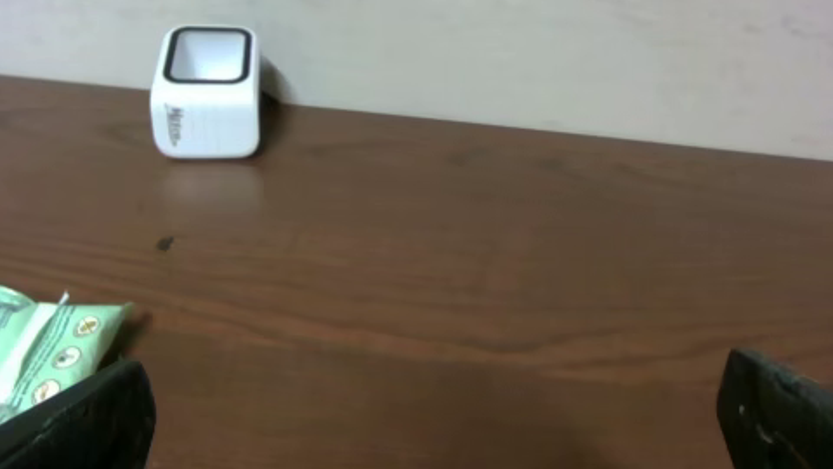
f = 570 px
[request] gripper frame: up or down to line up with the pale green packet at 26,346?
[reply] down
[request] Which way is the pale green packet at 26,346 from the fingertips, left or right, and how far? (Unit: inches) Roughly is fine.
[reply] 8 inches to the left
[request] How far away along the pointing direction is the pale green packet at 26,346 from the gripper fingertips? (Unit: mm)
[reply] 141 millimetres
